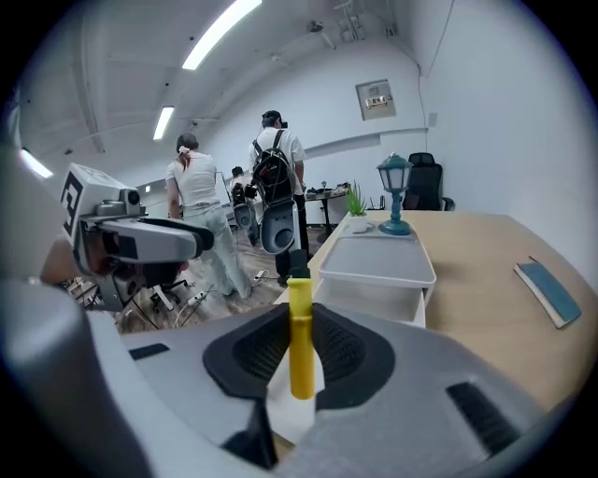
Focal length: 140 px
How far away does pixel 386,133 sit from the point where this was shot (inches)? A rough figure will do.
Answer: 58 inches
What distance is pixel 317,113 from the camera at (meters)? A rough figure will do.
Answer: 1.77 meters
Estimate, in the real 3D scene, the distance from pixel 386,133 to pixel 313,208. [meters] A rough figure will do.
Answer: 1.67 meters
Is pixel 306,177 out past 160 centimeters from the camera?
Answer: yes
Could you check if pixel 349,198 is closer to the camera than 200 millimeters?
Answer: no
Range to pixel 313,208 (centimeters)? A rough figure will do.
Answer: 256 centimeters
